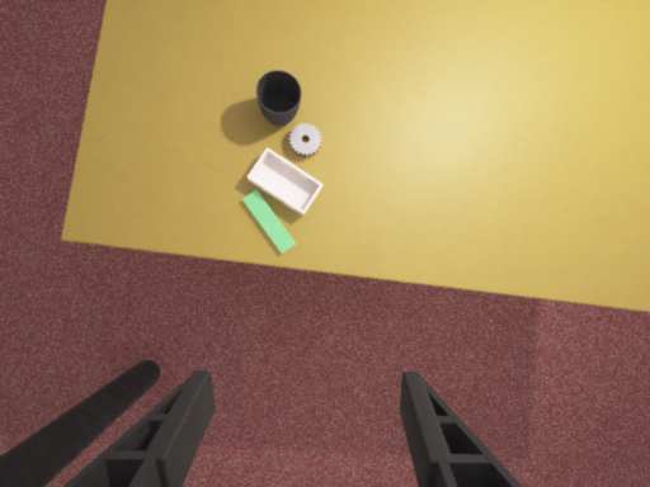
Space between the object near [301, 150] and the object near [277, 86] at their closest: 9 mm
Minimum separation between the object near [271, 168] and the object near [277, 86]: 37 mm
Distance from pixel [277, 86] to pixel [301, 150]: 95 mm
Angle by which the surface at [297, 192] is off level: 0°
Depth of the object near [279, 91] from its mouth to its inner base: 50 mm
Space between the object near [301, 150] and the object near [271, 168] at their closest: 20 mm
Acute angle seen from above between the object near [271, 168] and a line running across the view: 32°
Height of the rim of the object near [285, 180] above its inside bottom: 17 mm
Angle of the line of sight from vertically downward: 9°
